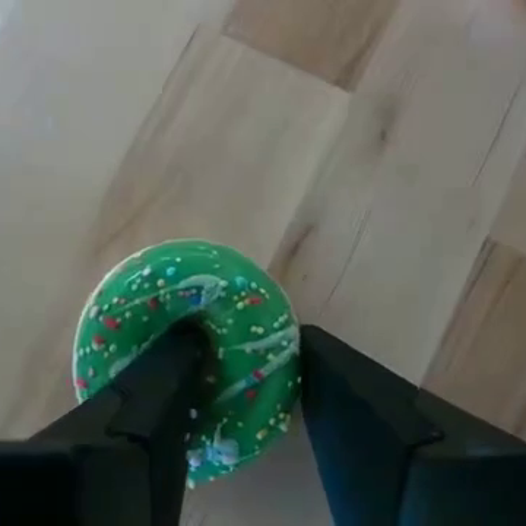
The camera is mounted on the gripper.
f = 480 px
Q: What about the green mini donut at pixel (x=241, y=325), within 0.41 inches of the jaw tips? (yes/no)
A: no
